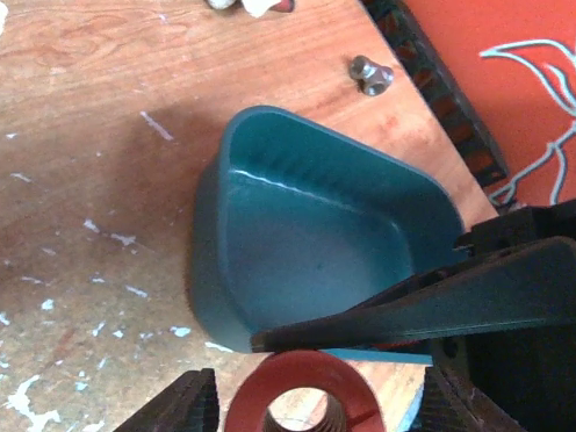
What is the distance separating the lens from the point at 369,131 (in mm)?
489

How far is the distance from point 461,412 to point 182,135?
0.999 feet

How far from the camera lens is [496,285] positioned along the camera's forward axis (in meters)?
0.103

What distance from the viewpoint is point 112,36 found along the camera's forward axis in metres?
0.334

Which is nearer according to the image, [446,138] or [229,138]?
[229,138]

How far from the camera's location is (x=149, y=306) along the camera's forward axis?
0.901 feet

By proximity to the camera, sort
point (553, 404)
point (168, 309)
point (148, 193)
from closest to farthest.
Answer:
point (553, 404) < point (168, 309) < point (148, 193)

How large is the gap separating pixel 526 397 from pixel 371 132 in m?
0.393

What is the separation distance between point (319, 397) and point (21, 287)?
0.666 ft

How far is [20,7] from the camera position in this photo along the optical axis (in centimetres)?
29.9

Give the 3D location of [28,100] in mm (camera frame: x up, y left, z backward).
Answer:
(69, 155, -280)

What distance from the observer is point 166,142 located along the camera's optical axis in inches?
12.88

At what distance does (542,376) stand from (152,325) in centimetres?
21.5

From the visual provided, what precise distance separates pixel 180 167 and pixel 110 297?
0.105 m

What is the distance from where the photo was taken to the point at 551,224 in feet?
0.437

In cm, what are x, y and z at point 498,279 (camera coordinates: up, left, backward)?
(-1.5, -5.0, -10.3)

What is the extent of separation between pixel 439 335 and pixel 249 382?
0.149 ft

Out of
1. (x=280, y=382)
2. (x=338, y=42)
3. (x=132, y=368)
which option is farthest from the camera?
(x=338, y=42)

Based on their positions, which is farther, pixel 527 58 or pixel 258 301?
pixel 527 58

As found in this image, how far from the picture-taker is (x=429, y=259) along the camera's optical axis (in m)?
0.421

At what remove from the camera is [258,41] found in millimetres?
432

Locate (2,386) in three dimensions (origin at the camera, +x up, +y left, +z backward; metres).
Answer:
(-0.081, 0.135, -0.219)

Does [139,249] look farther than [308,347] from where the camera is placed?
Yes
